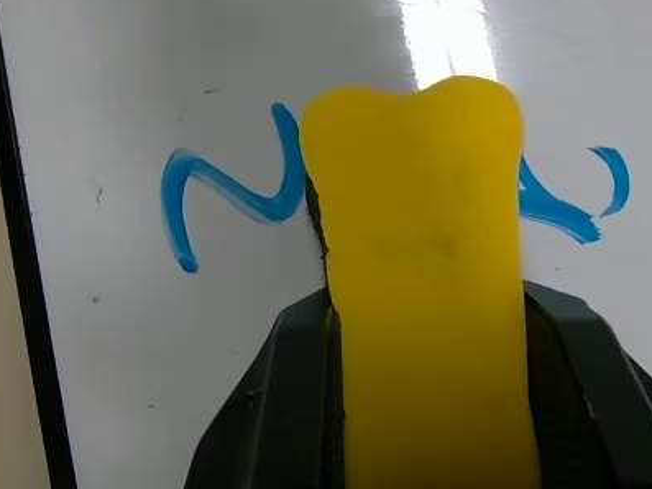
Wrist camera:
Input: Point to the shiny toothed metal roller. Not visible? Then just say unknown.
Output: unknown
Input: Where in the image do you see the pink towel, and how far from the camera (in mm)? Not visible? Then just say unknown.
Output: unknown
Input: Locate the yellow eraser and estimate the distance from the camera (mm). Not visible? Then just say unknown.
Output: (424, 370), 81 millimetres
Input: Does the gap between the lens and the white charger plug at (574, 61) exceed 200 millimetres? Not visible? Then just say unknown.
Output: unknown
